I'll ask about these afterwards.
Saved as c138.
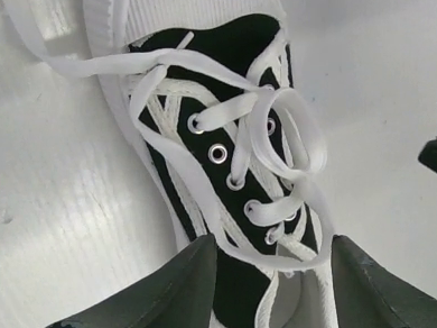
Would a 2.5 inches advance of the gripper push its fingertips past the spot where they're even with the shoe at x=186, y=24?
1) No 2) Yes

1) No

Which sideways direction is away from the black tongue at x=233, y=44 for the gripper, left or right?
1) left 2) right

2) right

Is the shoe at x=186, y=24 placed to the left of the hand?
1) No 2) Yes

2) Yes

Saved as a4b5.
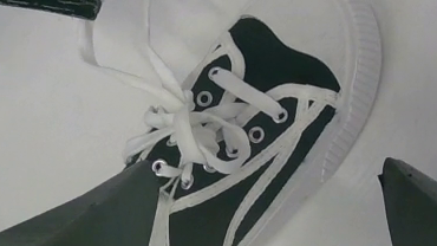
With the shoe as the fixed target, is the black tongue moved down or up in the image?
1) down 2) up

1) down

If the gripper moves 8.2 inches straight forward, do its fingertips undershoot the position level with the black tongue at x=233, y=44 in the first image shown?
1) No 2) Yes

1) No

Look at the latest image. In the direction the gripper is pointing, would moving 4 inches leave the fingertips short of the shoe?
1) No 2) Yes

1) No

